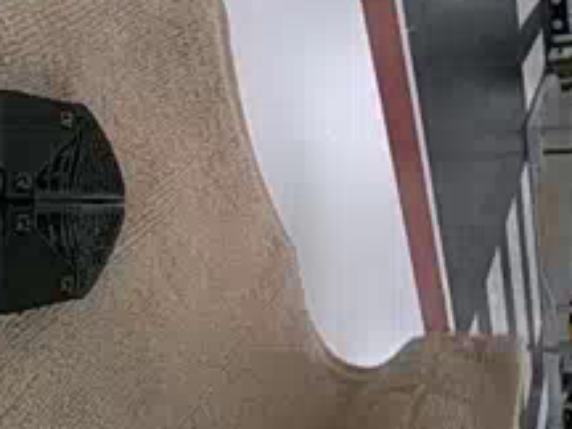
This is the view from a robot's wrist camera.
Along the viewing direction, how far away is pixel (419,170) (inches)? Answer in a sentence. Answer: The depth of pixel (419,170) is 111.5 in.
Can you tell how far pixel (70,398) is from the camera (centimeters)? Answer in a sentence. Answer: The distance between the lens and pixel (70,398) is 19.9 cm.
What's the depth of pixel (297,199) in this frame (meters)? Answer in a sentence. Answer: From where the picture was taken, pixel (297,199) is about 0.352 m away.
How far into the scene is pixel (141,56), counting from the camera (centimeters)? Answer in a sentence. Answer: The camera sees pixel (141,56) at a depth of 21.3 cm.
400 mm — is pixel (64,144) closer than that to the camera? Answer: Yes
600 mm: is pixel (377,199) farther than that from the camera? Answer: No
